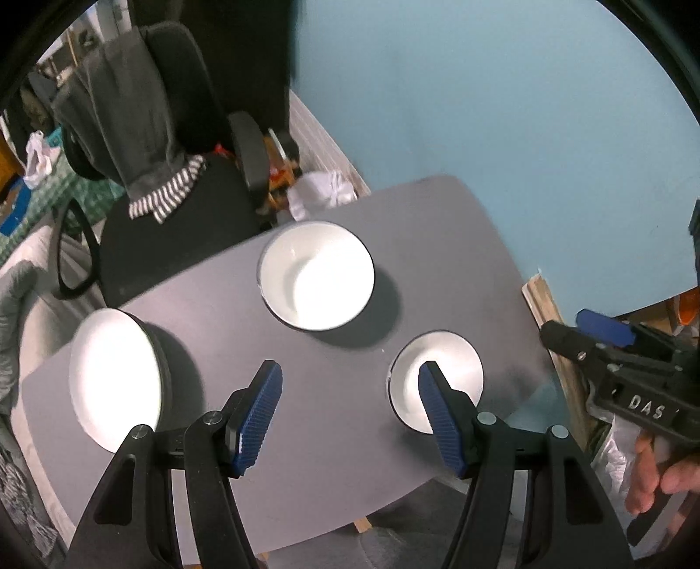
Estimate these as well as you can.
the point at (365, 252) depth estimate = 0.25m
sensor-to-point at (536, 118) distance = 0.21m
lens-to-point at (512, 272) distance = 0.36m
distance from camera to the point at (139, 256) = 0.48m
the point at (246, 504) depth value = 0.22m
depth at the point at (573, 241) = 0.25m
